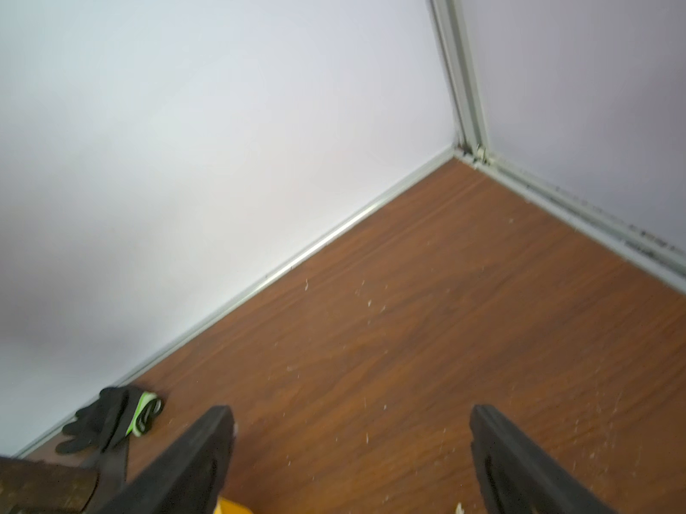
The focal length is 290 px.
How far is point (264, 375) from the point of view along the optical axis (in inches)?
15.10

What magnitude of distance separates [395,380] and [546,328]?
0.14 meters

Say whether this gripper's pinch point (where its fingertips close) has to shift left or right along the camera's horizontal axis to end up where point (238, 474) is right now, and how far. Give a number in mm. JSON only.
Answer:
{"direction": "left", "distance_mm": 113}

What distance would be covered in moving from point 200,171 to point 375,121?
10.53 inches

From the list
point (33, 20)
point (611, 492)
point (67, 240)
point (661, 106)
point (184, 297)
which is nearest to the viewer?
point (611, 492)

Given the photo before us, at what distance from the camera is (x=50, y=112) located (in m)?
0.34

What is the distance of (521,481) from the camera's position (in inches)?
2.53

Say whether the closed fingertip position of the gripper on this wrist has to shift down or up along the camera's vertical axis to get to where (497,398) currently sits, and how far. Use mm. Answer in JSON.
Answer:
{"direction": "down", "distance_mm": 56}

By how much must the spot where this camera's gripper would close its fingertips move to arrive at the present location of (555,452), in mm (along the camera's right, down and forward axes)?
(146, 75, 104)

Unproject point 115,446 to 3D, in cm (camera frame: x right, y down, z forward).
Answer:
(-35.2, 27.3, 43.9)

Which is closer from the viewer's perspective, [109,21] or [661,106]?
[661,106]

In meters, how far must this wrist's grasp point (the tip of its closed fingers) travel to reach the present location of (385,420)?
0.20

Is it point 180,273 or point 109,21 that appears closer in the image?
point 109,21

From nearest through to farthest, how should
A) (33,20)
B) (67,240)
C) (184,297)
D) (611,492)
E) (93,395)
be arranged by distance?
1. (611,492)
2. (33,20)
3. (67,240)
4. (184,297)
5. (93,395)

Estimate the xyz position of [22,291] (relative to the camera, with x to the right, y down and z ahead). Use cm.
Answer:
(-48.5, 4.8, 42.9)

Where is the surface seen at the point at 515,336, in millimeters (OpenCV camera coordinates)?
(153, 66, 257)

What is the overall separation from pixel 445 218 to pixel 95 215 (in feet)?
1.60

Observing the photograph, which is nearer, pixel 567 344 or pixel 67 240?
pixel 567 344

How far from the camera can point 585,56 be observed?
0.790 feet

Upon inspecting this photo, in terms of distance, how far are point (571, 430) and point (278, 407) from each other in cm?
27.8

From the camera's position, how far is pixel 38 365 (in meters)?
0.50

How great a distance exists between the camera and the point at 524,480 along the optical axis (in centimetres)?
6.3

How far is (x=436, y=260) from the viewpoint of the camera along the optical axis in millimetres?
353

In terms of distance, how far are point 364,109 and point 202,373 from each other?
45.4cm

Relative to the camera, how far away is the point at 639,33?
201mm

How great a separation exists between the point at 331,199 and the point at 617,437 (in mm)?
407

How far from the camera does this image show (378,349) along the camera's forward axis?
0.32m
